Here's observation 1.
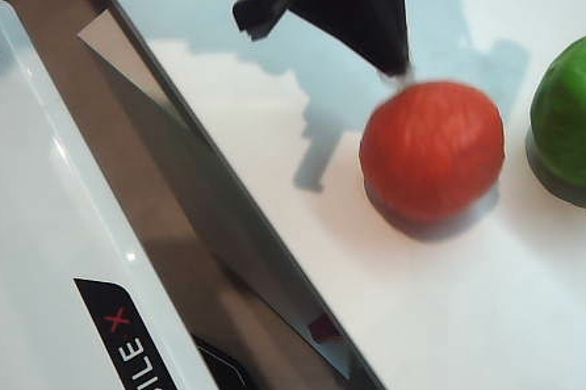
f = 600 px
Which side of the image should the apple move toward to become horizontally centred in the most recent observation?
Left

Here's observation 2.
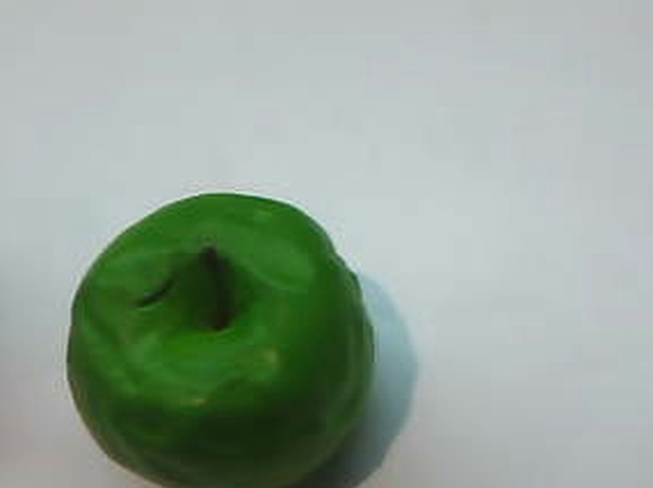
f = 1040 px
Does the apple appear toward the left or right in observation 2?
Left

